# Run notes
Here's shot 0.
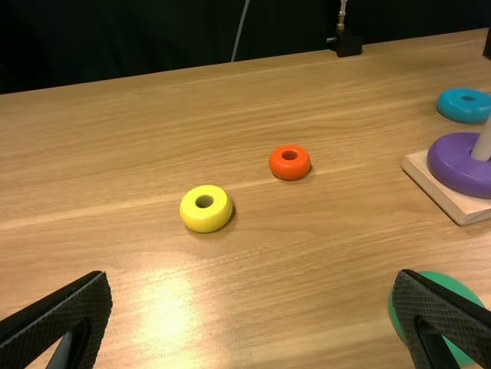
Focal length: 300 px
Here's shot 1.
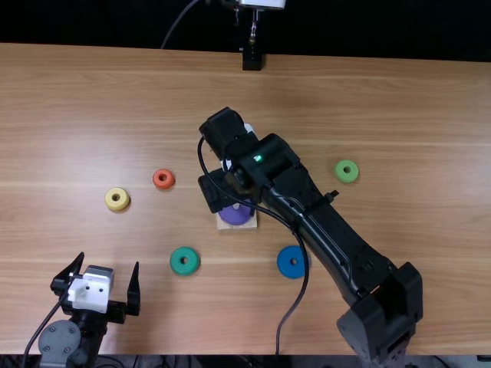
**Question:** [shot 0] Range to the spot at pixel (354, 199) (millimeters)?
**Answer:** Roughly 291 millimeters.

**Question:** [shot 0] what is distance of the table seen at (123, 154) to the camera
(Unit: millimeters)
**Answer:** 378 millimeters from the camera.

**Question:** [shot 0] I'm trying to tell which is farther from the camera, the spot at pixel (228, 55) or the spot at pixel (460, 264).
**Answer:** The spot at pixel (228, 55) sits farther back.

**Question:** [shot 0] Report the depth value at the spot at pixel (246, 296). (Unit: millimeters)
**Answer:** It's about 226 millimeters away.

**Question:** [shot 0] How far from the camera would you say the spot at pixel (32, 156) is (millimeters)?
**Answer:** Looks like 389 millimeters.

